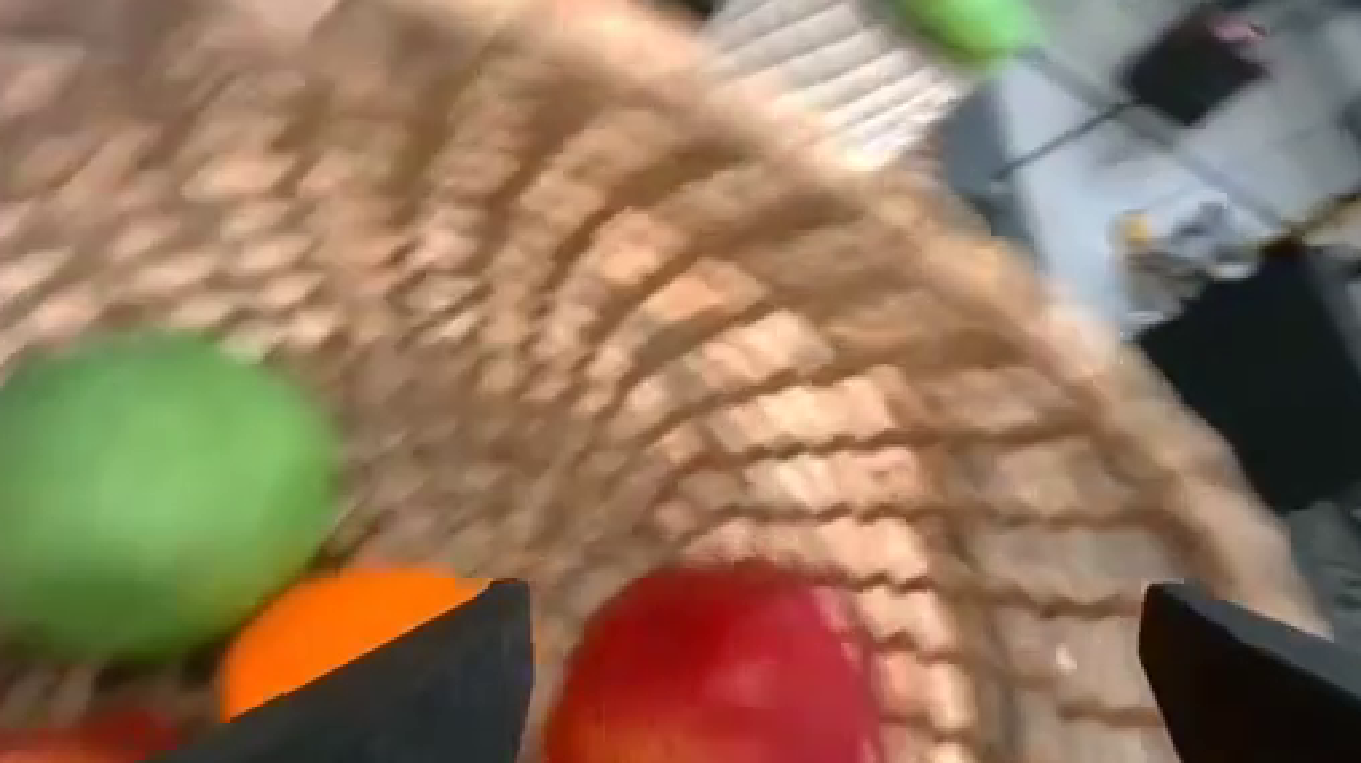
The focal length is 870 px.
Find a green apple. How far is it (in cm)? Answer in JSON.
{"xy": [137, 488], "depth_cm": 19.5}
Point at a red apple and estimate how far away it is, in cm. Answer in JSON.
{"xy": [711, 716], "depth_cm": 22.4}
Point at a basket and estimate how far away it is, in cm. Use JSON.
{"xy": [722, 327], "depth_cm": 27.1}
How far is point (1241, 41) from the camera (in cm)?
322.6
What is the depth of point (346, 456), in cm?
29.4
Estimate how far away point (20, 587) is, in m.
0.19
